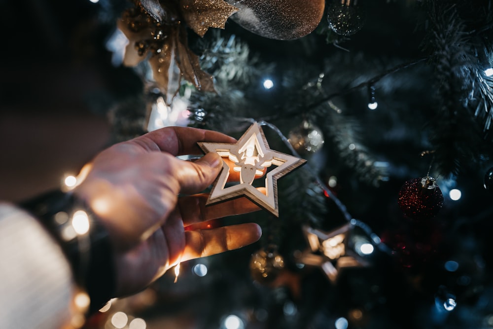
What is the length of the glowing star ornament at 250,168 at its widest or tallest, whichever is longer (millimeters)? about 78mm
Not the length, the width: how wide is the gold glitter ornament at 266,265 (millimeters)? about 32mm
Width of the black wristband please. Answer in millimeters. about 29mm
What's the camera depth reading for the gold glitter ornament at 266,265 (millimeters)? about 332mm
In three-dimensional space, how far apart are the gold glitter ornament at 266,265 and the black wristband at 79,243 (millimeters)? about 159mm
